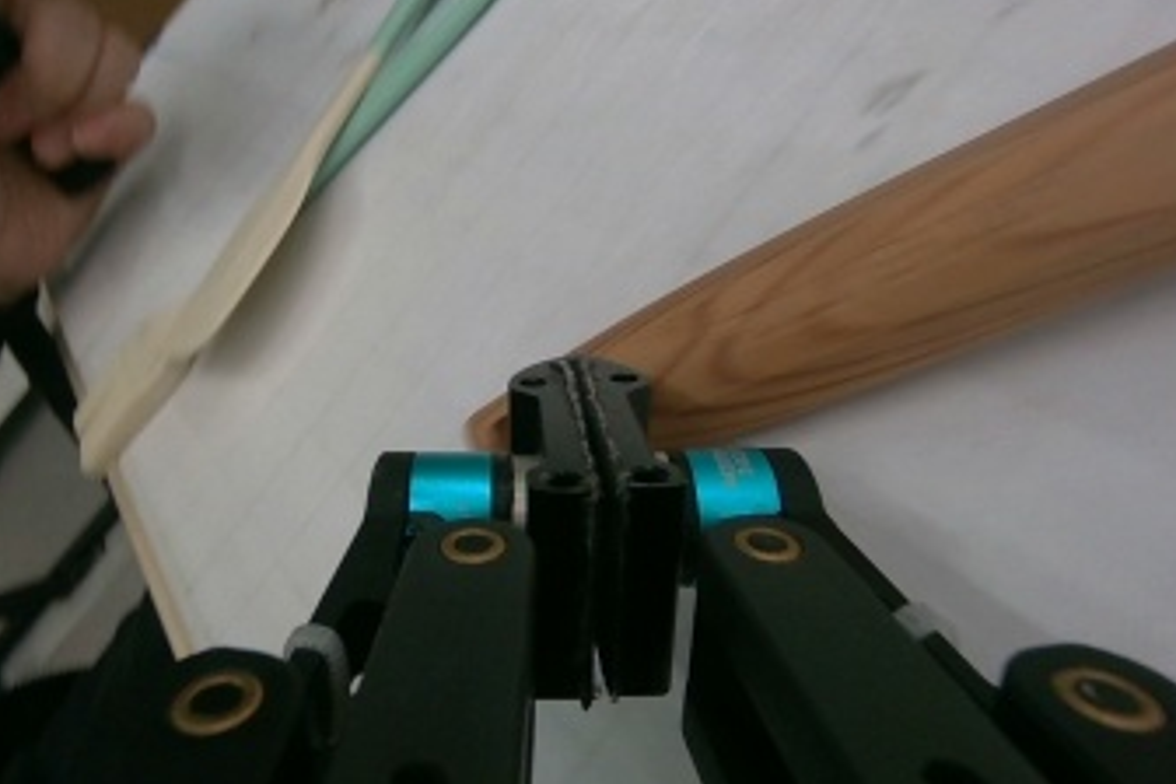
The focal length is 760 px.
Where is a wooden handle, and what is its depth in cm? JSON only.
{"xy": [1083, 197], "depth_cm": 7.1}
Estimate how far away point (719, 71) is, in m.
0.153
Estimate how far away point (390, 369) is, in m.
0.169
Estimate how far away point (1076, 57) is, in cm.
11.1
